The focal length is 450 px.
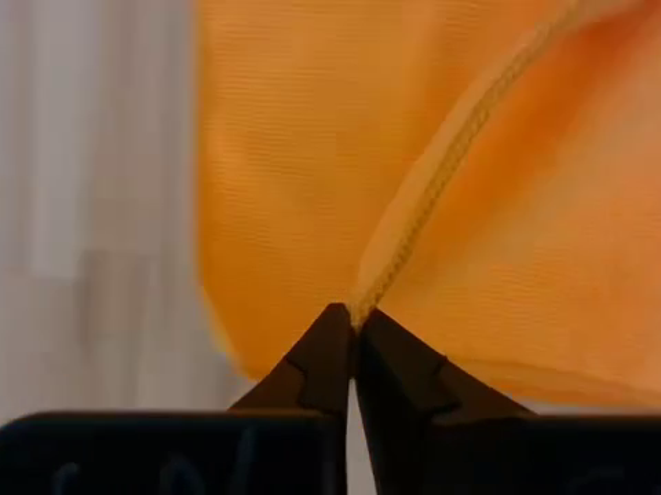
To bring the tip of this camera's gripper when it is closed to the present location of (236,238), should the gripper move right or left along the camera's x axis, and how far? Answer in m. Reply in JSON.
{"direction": "left", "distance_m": 0.040}

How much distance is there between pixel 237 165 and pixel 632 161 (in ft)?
0.441

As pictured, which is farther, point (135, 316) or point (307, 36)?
point (135, 316)

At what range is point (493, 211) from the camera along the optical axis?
153 millimetres

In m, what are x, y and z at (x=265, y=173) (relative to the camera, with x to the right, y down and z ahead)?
(-0.023, -0.025, 0.154)

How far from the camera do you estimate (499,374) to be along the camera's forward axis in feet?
0.522

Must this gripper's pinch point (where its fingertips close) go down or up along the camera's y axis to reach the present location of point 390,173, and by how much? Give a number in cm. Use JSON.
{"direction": "up", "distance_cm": 4.5}

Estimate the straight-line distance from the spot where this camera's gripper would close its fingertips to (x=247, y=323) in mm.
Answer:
63

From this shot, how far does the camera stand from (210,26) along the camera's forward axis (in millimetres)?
151

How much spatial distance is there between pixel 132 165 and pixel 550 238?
0.152 meters

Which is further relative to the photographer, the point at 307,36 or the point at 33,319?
the point at 33,319

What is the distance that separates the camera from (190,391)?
6.75 inches

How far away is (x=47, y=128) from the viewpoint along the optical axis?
0.537 feet

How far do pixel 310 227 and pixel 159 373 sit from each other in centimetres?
8.4

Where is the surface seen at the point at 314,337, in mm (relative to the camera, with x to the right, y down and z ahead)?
(-3, 17, 84)

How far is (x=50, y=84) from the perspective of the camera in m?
0.162

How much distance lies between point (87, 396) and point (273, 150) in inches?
4.82

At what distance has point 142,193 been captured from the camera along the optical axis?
16.5 centimetres

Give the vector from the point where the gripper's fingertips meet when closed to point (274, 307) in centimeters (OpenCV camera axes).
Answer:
(-2.7, 0.1, 4.9)

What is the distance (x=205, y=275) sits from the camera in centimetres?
16.1

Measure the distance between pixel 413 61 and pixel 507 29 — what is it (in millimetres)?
32

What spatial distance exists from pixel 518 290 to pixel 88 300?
16.0cm

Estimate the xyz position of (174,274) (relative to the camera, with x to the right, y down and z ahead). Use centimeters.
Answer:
(-6.0, 1.0, 16.8)

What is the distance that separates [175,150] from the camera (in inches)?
6.43
